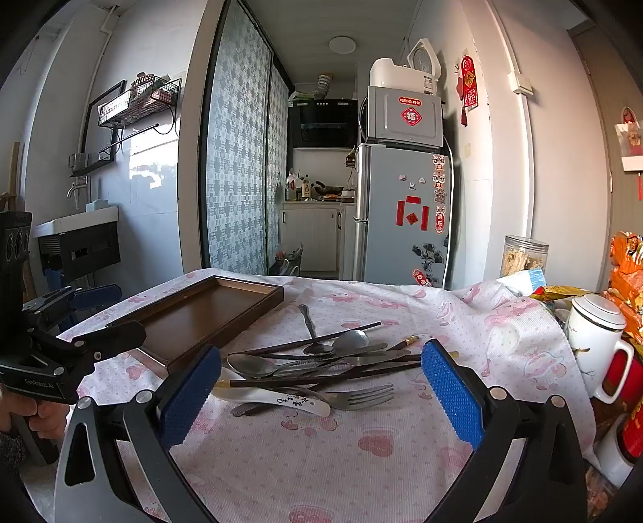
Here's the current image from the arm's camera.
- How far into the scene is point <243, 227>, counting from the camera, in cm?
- It's about 149.0 cm away.
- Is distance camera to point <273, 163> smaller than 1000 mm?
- no
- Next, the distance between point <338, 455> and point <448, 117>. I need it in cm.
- Looks like 129.5 cm.
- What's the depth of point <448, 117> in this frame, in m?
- Estimated at 0.896 m.
